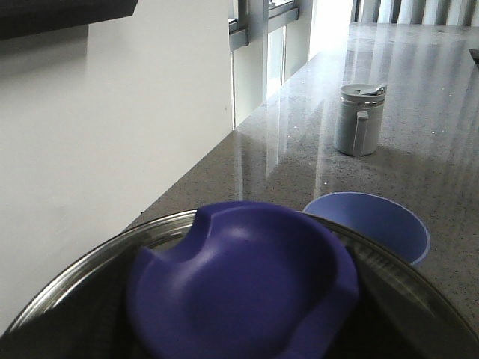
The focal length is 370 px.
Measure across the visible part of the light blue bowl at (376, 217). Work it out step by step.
Actual size ~ 13.9 cm
Edges: (325, 195), (429, 245)
Size in pixels = sqrt((429 - 325)**2 + (245 - 195)**2) = 115 px
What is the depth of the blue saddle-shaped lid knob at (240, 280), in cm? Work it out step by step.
Actual size ~ 5.6 cm
Edges: (129, 280), (357, 280)
Size in pixels = 357 - 129 = 228 px
Depth = focal length * actual size / size in pixels = 370 * 5.6 / 228 = 9.1 cm
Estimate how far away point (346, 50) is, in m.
1.59
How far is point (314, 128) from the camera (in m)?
0.87
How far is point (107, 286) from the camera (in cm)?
8.3
